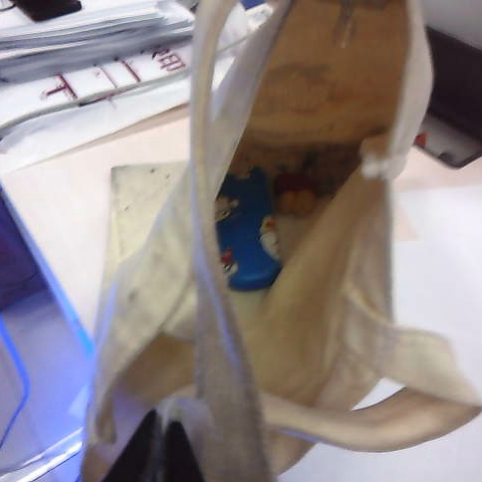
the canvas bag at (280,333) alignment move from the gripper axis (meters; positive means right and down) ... [+0.061, +0.154]
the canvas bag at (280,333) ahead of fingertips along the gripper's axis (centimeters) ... 19.0
